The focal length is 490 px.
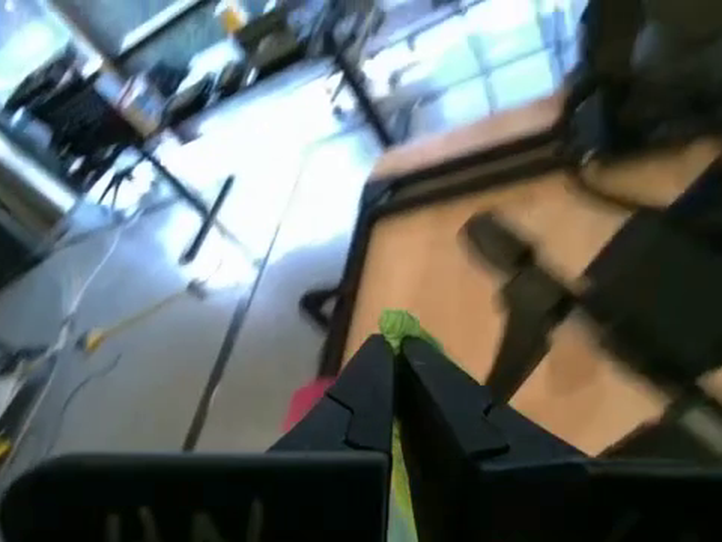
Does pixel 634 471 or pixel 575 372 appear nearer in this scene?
pixel 634 471

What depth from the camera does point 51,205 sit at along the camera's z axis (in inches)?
153.81

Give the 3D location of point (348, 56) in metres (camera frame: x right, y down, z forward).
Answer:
(-0.055, -0.924, 2.099)

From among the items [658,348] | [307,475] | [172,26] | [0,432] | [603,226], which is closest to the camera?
[307,475]

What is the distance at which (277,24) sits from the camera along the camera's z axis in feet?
5.629

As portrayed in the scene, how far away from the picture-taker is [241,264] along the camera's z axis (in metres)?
2.541

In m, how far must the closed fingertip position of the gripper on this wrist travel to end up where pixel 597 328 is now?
0.156

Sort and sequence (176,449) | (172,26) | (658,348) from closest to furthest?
(658,348), (176,449), (172,26)

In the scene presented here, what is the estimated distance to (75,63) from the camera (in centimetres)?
224.3

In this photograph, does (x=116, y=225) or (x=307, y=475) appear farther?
(x=116, y=225)

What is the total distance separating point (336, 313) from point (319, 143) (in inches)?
97.82

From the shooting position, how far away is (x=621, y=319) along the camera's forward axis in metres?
0.217

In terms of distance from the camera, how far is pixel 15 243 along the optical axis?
3697mm

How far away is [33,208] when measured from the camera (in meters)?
3.836

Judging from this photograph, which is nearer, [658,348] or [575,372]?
[658,348]

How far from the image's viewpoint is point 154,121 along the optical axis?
2.094 metres

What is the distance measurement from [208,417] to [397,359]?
202.3cm

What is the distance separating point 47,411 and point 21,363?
379mm

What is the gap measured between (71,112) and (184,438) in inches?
61.53

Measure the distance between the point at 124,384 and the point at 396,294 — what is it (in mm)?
2177

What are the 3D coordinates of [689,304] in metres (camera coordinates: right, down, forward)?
(0.137, 0.014, 0.203)

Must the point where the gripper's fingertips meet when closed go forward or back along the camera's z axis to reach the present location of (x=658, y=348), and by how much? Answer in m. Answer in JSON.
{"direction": "forward", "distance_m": 0.102}

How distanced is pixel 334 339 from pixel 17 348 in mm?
3104

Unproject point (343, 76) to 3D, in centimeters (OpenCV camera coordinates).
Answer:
(-7.7, -85.8, 214.7)

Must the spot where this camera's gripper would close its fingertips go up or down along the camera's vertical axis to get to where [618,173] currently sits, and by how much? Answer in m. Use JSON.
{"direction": "up", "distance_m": 0.132}

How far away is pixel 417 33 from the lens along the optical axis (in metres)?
2.998

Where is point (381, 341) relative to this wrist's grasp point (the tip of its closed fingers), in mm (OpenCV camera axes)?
(-4, -6, -10)
